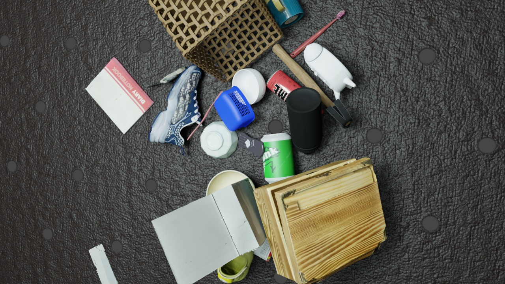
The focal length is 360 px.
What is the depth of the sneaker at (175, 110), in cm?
109.8
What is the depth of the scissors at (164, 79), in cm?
112.1
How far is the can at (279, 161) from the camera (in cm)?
103.0
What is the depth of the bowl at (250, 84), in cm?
104.6
